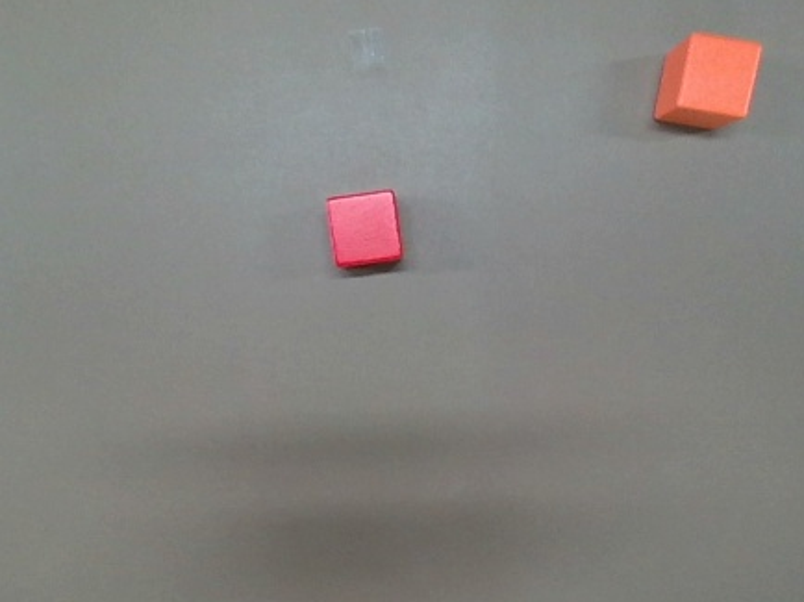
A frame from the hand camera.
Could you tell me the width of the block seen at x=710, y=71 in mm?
Roughly 61 millimeters
